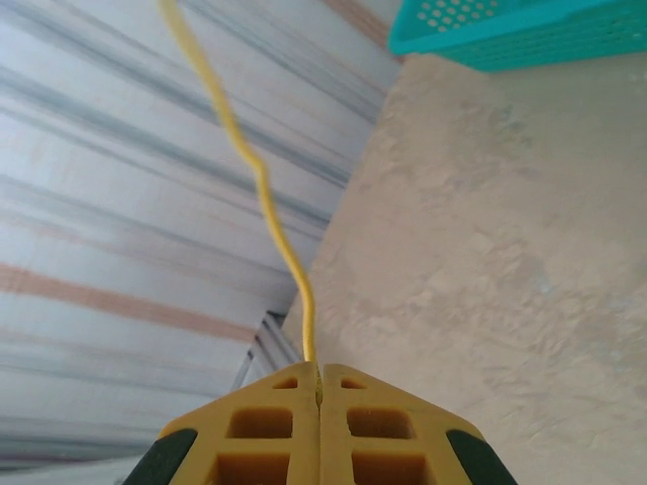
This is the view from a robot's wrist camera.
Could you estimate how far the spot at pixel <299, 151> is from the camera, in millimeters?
Somewhere near 610 mm.
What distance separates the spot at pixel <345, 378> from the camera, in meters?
It's roughly 0.084 m from the lens.
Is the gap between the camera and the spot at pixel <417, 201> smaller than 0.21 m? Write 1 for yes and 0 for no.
0
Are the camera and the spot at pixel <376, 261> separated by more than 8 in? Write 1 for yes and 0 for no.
1
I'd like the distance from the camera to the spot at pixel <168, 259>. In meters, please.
Somewhere near 0.572 m.
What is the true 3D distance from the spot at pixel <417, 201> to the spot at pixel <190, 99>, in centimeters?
It comes to 32.5 cm.
